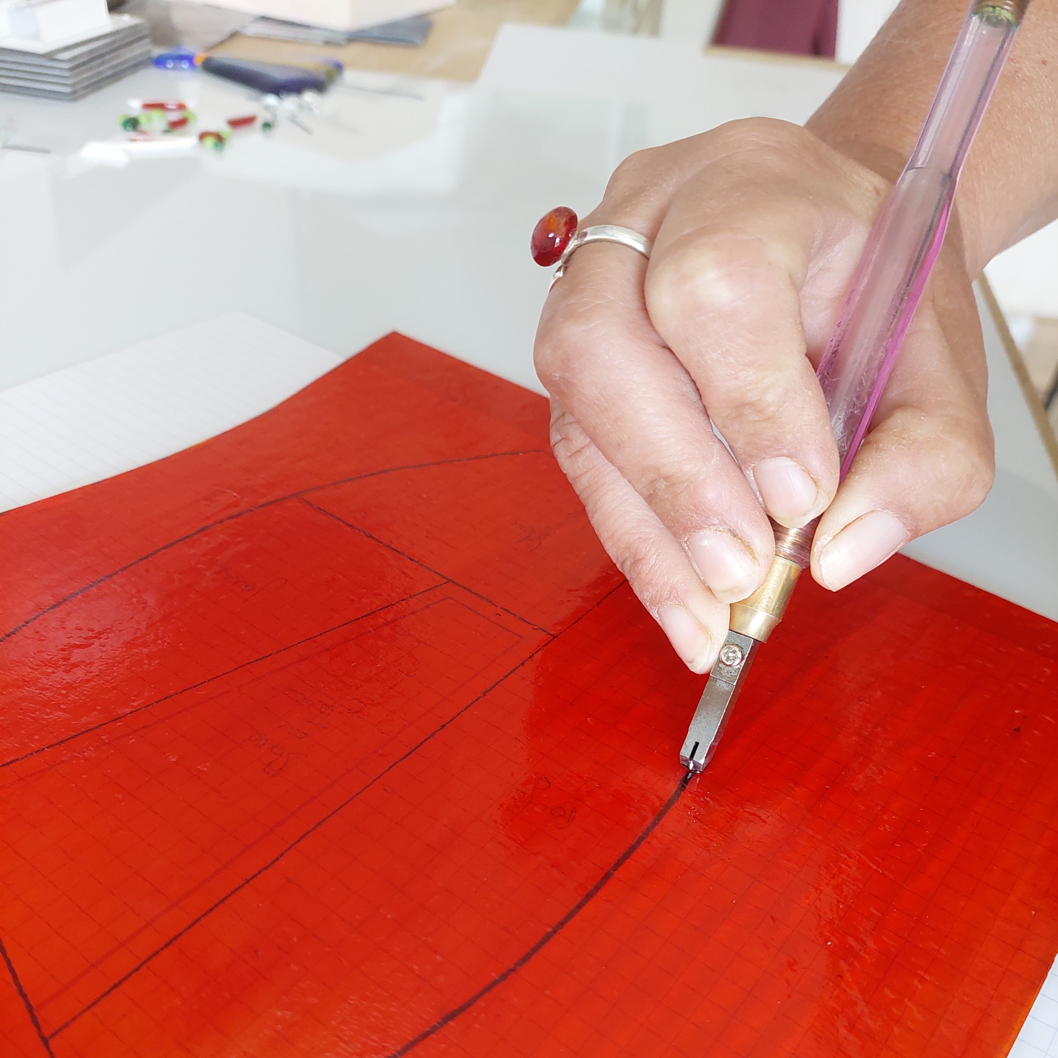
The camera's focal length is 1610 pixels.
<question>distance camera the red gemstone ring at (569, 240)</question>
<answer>Roughly 30.5 cm.</answer>
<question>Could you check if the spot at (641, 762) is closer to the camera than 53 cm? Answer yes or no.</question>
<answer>Yes.</answer>
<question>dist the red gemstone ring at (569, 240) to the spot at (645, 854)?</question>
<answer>Roughly 11.5 cm.</answer>
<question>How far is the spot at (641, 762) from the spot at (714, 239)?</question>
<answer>Roughly 9.7 cm.</answer>
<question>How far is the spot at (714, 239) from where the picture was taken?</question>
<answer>Roughly 27.1 cm.</answer>
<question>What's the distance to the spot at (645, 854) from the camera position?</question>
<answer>Roughly 28.2 cm.</answer>
